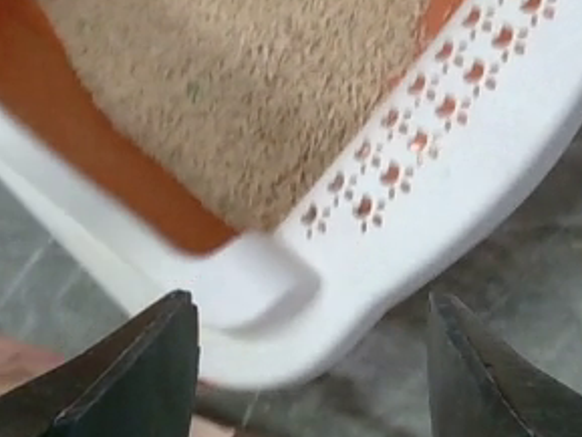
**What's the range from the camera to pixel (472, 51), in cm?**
28.5

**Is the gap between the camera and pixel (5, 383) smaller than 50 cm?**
yes

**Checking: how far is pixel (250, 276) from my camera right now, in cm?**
29.1

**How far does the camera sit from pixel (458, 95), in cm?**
28.4

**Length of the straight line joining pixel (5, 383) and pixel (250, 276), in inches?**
5.6

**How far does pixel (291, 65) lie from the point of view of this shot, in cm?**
41.6

